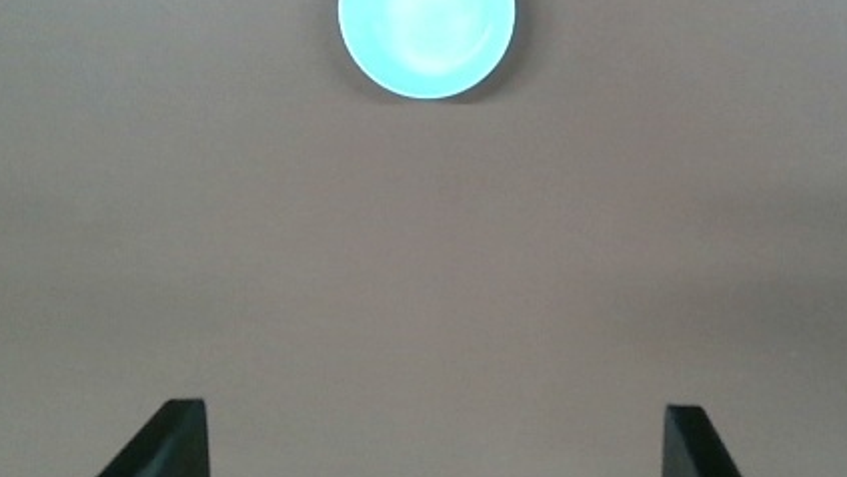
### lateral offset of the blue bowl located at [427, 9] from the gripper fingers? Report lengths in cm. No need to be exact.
left 3

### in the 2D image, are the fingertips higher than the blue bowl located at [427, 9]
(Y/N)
N

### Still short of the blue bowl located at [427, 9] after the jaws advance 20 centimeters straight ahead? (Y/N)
Y

